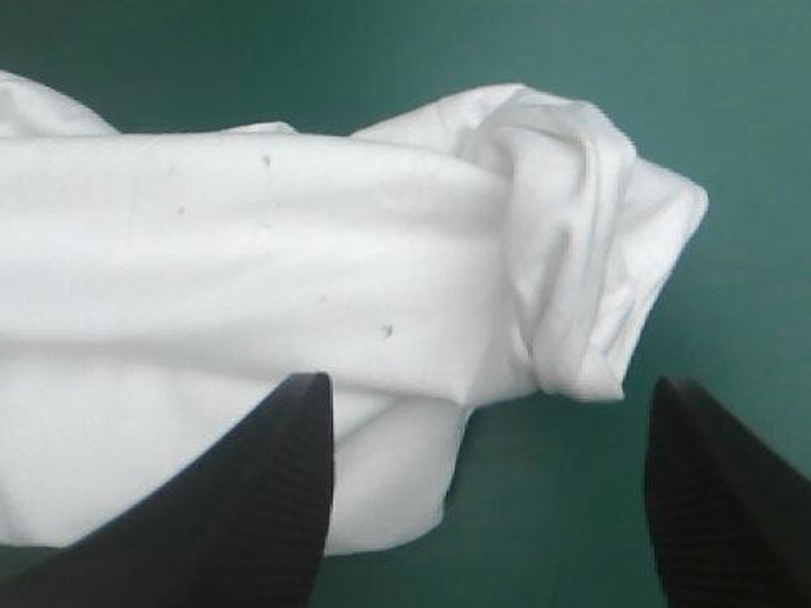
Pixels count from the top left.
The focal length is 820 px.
you're the gripper. is the cloth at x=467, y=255 less than 40 millimetres from your fingertips? (Y/N) -> N
